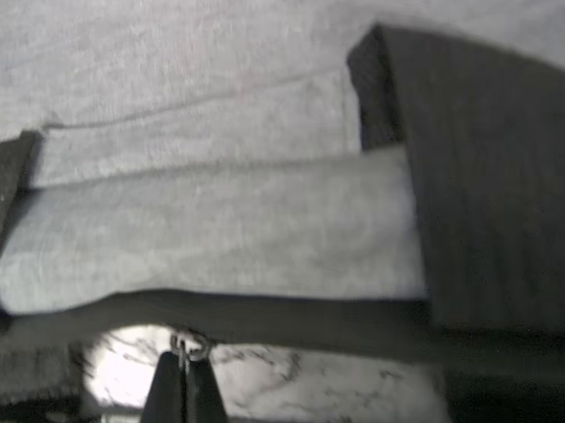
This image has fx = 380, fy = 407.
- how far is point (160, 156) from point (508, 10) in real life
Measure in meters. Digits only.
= 0.099
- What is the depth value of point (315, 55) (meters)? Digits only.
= 0.108
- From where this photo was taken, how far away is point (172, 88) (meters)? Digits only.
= 0.110
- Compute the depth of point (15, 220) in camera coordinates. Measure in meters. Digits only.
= 0.100
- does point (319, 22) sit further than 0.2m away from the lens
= No.
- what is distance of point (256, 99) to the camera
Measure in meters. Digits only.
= 0.106
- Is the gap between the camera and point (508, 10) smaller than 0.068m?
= No.
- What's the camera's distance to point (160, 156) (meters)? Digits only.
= 0.103
